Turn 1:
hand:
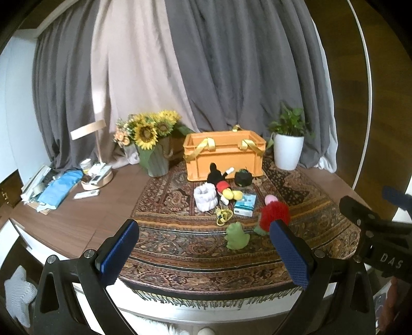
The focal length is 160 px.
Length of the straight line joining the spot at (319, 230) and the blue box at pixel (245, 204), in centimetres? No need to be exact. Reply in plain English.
I'd say 23 cm.

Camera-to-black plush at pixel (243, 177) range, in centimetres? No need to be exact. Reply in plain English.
52 cm.

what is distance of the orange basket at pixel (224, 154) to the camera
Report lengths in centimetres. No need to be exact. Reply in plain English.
The depth is 55 cm.

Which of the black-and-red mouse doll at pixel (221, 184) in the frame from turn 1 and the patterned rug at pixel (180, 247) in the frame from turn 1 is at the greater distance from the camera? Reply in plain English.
The black-and-red mouse doll, it's more distant.

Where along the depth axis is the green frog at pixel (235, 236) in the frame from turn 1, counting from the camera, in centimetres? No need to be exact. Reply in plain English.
Around 33 cm.

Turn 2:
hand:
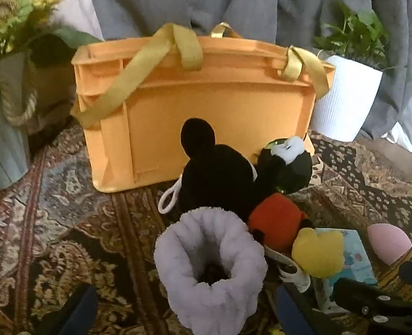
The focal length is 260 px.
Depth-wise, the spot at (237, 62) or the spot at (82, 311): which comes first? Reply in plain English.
Should be the spot at (82, 311).

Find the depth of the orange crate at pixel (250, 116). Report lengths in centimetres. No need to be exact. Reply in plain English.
The depth is 28 cm.

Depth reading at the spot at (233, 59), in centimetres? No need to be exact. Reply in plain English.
Around 23 cm.

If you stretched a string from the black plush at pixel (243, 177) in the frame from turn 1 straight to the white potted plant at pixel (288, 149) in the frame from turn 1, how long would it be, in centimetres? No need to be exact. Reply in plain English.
It comes to 25 cm.

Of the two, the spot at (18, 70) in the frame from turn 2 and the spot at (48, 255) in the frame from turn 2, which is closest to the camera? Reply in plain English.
The spot at (48, 255) in the frame from turn 2 is nearer the lens.

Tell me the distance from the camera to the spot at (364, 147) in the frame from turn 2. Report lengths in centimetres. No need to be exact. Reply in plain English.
Approximately 44 cm.

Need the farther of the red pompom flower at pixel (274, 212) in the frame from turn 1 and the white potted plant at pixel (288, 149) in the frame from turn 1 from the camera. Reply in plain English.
Probably the white potted plant.

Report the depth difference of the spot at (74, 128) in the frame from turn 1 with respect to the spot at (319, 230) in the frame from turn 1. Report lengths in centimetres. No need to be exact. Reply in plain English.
32 cm behind.

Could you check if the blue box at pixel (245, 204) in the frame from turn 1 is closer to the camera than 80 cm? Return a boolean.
True

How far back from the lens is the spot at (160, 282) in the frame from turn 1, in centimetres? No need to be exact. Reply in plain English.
I'd say 26 cm.

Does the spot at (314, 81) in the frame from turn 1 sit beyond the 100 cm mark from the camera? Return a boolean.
False

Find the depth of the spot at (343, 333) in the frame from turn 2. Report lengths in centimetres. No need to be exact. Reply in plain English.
The spot at (343, 333) in the frame from turn 2 sits about 7 cm away.

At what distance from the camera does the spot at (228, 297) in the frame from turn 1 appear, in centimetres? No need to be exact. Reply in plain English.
About 22 cm.

